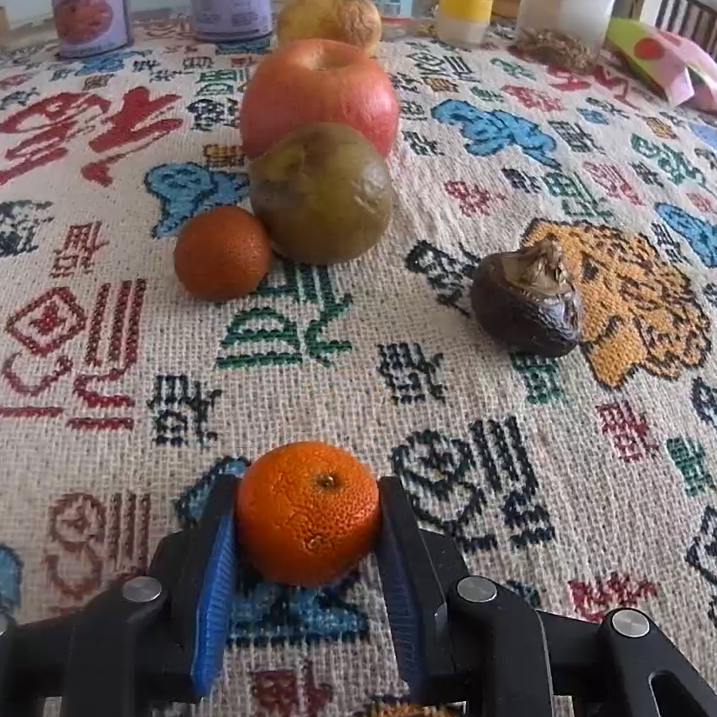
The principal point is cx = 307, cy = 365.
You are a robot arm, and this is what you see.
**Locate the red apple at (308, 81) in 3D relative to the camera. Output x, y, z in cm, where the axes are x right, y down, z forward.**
(0.2, -10.7, 18.0)

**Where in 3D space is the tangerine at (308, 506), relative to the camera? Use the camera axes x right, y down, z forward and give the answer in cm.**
(0.1, 3.0, 10.2)

